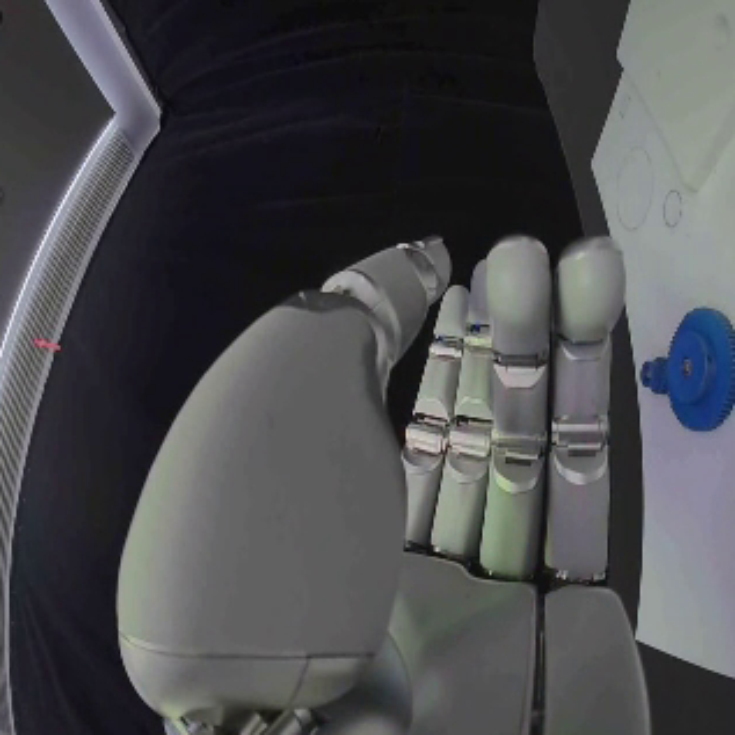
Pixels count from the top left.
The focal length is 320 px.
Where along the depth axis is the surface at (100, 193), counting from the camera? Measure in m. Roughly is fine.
1.13 m
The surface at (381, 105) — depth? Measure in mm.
937 mm
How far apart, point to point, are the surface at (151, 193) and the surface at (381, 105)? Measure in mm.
1033 mm
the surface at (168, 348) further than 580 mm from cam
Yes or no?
Yes
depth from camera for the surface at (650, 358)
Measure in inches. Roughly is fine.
8 in
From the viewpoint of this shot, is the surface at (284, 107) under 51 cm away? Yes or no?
No
